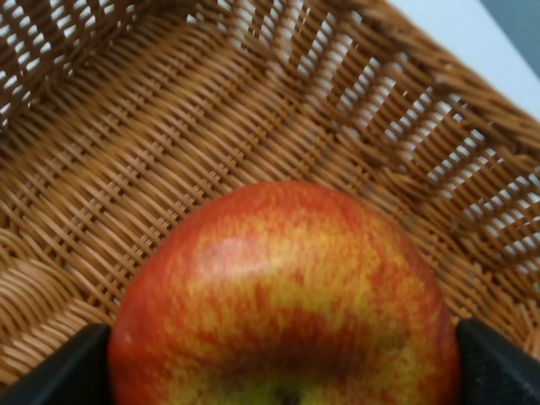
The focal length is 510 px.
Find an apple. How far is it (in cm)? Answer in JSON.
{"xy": [287, 288], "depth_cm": 9.5}
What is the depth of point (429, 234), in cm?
23.7
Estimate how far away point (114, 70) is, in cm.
22.4
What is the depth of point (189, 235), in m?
0.106
